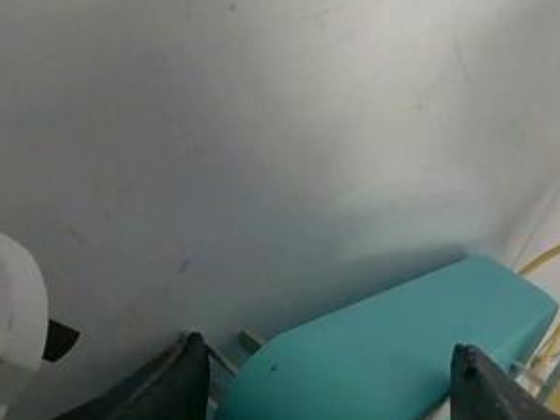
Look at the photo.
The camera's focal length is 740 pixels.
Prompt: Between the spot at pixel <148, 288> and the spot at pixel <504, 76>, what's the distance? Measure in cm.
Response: I'd say 12.0 cm.

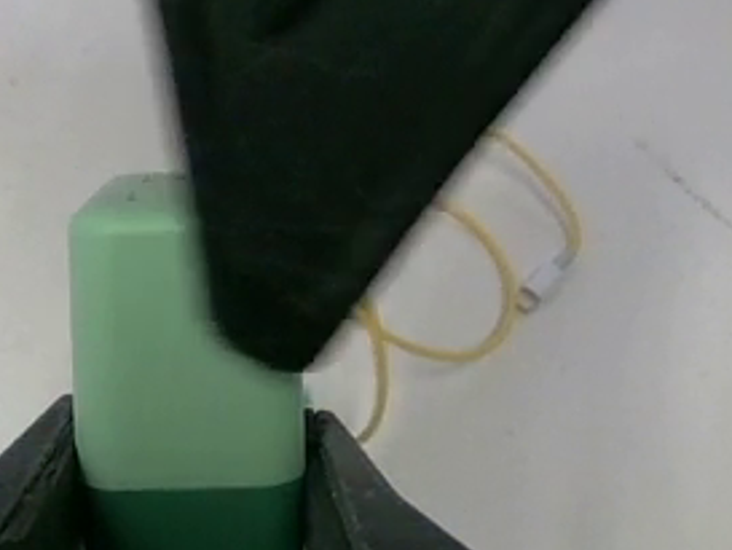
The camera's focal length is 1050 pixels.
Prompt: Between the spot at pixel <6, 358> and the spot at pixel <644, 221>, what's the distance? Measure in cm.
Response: I'd say 24.2 cm.

